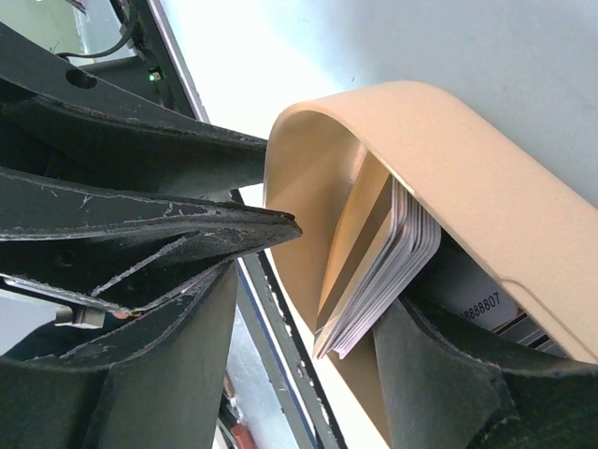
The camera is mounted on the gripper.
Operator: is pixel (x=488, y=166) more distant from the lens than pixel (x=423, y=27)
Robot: no
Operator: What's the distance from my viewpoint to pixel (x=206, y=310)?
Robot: around 0.10 m
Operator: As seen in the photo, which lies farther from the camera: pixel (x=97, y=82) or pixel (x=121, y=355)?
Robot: pixel (x=97, y=82)
